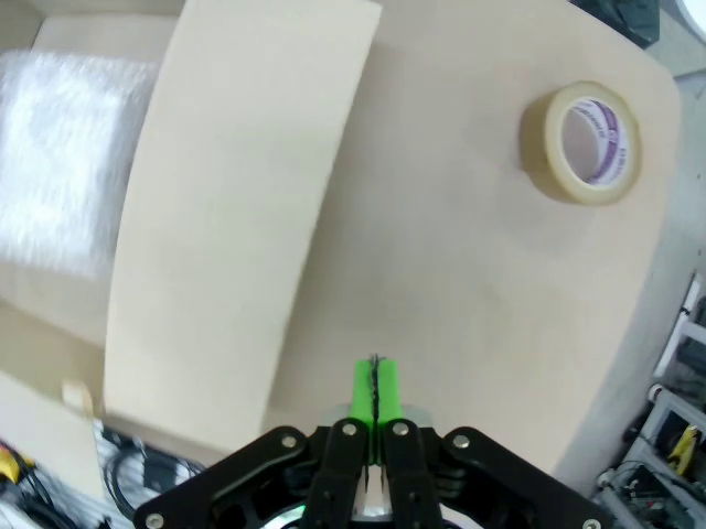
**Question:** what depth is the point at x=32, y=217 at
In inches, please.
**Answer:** 13.9 inches

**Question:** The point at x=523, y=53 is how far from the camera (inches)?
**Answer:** 11.3 inches

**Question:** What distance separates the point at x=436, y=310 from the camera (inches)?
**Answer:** 13.4 inches

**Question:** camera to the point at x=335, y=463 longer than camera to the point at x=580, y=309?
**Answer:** No

